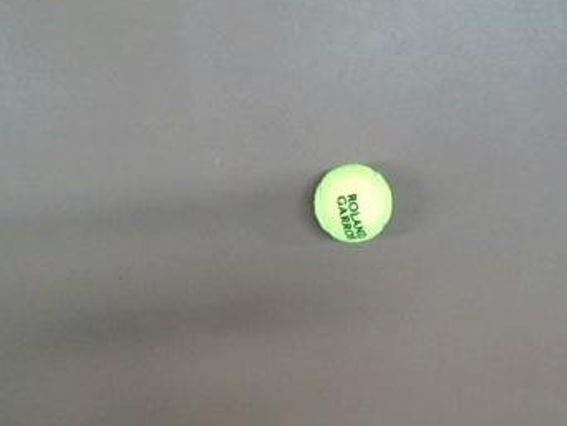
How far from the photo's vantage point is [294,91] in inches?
22.93

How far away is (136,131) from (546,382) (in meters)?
0.463

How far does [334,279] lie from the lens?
0.612 metres

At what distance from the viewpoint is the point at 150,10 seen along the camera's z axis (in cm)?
58.0

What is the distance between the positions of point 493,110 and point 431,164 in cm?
7.3

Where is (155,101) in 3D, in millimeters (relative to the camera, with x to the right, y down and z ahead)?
(-115, -100, 595)

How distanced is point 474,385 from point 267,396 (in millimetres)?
208

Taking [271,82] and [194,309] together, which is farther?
[194,309]

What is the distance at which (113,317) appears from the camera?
25.17 inches

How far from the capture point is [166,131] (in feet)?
1.967

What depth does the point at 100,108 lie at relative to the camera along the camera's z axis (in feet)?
1.970

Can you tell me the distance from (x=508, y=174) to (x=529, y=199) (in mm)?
32

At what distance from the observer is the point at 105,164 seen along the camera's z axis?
61.0 cm

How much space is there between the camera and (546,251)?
58.8cm

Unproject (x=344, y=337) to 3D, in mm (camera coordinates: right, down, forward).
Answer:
(60, 122, 623)

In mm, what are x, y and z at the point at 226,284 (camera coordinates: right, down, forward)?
(-54, 69, 623)

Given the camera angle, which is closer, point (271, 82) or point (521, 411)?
point (271, 82)

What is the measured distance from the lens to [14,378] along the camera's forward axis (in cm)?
66.2

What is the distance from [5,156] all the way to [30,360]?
0.669 feet

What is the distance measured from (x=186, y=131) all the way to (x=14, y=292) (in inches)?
9.27

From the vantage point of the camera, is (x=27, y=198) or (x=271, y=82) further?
(x=27, y=198)
